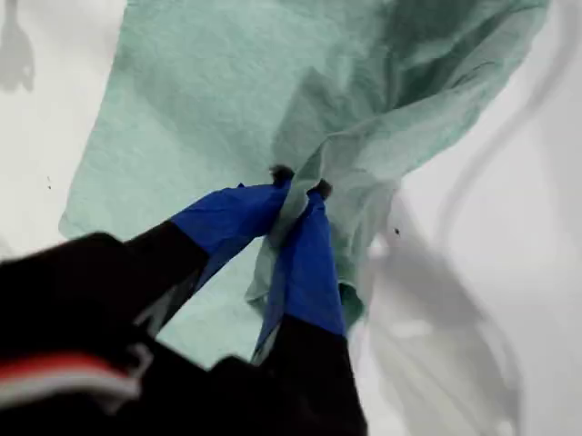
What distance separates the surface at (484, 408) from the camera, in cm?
25.0cm
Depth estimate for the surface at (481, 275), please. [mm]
235mm
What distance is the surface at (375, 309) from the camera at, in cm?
26.7cm
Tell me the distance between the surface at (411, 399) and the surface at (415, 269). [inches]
3.2in
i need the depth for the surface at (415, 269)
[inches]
9.8in
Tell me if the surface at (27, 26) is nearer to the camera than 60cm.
yes
